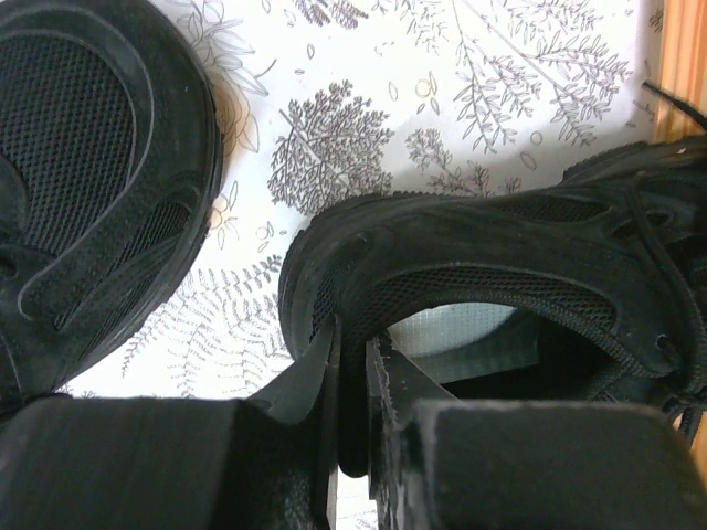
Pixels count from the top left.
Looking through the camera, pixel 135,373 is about 21.5 cm away.
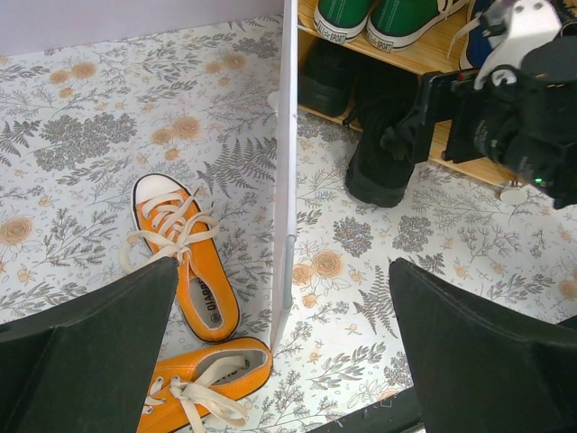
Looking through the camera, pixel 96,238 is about 47.4 cm away.
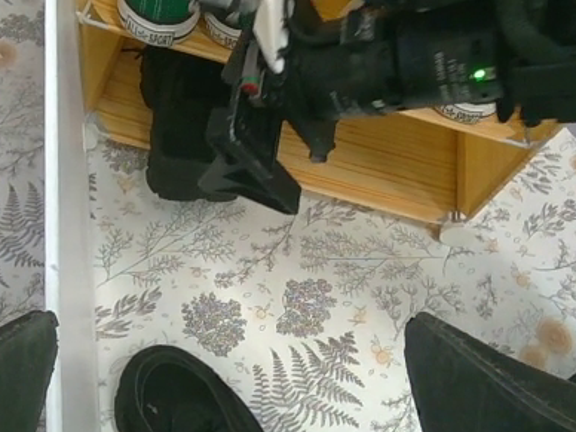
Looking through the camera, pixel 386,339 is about 55.7 cm away.
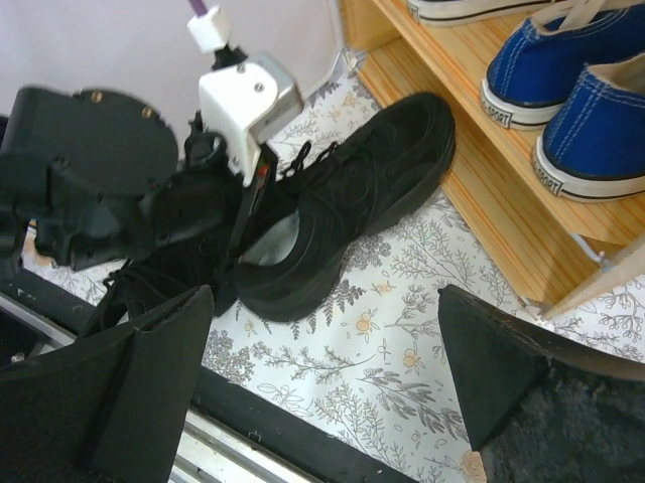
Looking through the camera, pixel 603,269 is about 23.1 cm away.
